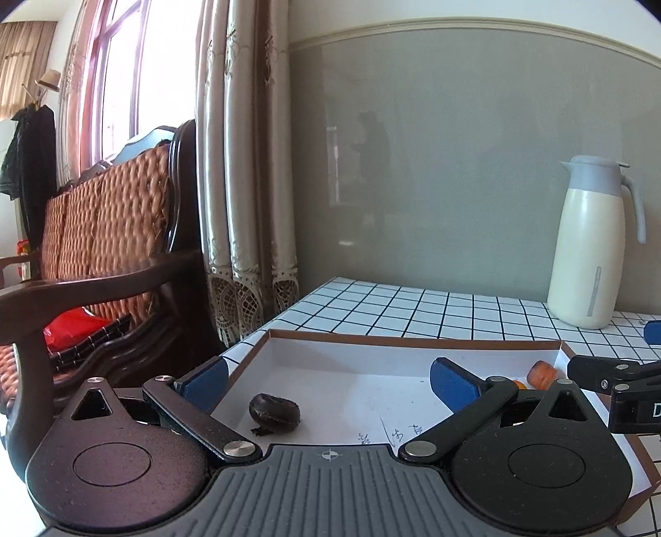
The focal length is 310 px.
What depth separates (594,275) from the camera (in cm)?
34.1

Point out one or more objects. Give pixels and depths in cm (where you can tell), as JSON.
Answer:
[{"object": "grey lid", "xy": [595, 161]}, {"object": "wooden wicker-backed bench", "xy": [103, 247], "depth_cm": 79.7}, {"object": "dark round fruit", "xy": [274, 413], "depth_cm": 22.9}]

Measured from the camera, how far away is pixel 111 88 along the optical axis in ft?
3.787

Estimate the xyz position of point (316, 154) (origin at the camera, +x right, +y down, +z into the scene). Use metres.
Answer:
(-0.030, -0.284, 0.629)

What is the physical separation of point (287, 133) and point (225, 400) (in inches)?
20.86

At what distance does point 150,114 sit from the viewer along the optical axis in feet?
3.285

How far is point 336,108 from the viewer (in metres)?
0.580

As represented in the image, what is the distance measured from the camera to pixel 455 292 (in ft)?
1.908

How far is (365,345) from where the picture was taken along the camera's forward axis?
311 millimetres

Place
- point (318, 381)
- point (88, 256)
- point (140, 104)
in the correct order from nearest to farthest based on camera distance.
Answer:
point (318, 381), point (88, 256), point (140, 104)

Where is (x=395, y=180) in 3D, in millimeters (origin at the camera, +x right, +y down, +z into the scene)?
(129, -206, 576)

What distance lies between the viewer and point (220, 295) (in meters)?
0.640

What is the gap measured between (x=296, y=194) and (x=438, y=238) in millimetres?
325

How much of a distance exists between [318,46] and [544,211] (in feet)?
1.951

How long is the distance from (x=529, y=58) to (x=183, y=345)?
98.8 centimetres

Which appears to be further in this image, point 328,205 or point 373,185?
point 328,205

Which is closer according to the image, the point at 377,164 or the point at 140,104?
the point at 377,164

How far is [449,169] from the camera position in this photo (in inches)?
20.70
